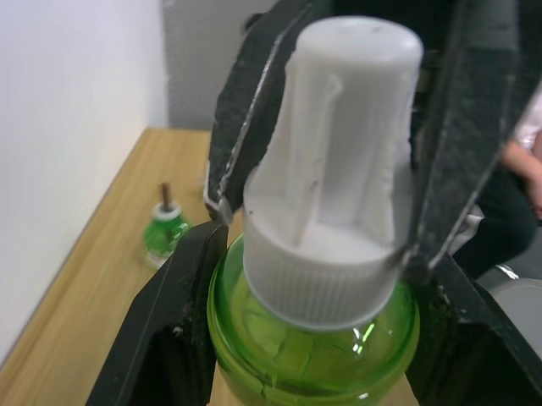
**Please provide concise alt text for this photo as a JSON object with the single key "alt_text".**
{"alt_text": "A dark gripper holds a green container with a white top, while a smaller green item stands in the background."}

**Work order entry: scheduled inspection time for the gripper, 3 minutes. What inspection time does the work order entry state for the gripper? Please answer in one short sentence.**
The stated inspection time is 3 minutes.

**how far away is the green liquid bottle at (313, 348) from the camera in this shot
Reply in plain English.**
The green liquid bottle at (313, 348) sits about 58 mm away.

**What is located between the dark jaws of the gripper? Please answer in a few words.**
A green container with a white top

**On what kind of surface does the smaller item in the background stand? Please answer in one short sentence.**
It stands on a light brown, wood-like surface.

